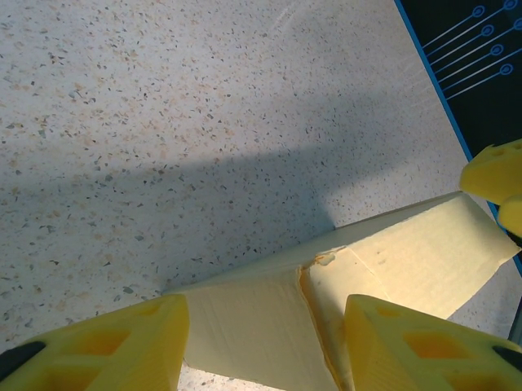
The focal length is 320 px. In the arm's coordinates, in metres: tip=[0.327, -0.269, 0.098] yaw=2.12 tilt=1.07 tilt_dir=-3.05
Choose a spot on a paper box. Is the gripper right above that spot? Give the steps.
Paper box: at (267, 317)
Spot straight below the gripper: (155, 321)
Error right in the picture ≈ 0.008 m
Error up in the picture ≈ -0.001 m
Picture right, in the arm's axes = (cos(yaw), sin(yaw)) = (cos(2.12), sin(2.12)) = (-0.522, 0.853)
Picture up, in the arm's axes = (-sin(yaw), cos(yaw)) = (-0.853, -0.522)
Move = error right * picture right + error up * picture up = 0.008 * (-0.522, 0.853) + (-0.001) * (-0.853, -0.522) = (-0.003, 0.007) m
New position = tip + move = (0.327, -0.269) + (-0.003, 0.007) = (0.324, -0.262) m
Distance to move = sqrt((-0.003)^2 + 0.007^2) = 0.008 m
Lined up (within 0.02 m)? 0.008 < 0.02, so yes
